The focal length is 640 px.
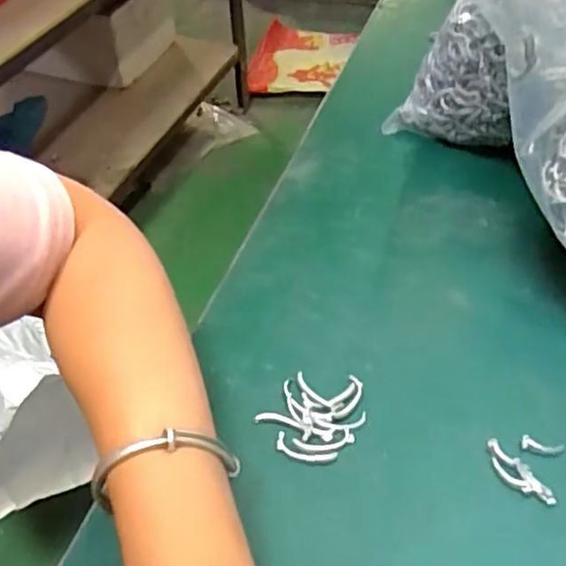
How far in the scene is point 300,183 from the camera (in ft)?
1.545

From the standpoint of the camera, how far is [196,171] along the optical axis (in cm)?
163.9

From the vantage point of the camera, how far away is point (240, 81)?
1755 mm

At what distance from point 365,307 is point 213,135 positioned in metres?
1.404

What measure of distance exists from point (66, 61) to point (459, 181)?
141.0 centimetres

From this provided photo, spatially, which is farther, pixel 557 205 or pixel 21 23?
pixel 21 23

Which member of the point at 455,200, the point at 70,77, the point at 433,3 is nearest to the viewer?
the point at 455,200

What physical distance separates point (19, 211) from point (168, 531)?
148 millimetres

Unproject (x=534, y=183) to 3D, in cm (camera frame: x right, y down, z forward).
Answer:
(13.6, -5.6, 36.8)

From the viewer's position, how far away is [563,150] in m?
0.368

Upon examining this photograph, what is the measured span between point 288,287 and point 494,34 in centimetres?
21.7

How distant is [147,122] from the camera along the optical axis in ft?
4.999

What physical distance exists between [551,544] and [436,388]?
0.084 meters

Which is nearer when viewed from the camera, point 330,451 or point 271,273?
point 330,451

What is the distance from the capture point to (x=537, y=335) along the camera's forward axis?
0.390 metres

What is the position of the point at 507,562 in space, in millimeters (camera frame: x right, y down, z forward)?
(94, 118, 303)

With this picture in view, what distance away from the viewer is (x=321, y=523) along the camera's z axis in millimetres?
307

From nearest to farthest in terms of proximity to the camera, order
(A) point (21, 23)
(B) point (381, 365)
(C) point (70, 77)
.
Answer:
1. (B) point (381, 365)
2. (A) point (21, 23)
3. (C) point (70, 77)

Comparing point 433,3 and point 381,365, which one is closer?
point 381,365

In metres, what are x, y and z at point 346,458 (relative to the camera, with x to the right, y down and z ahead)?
(0.029, 0.084, 0.331)

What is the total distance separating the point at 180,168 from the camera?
165.2 centimetres

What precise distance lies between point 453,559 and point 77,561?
166 millimetres

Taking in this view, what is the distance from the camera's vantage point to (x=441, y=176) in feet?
1.581
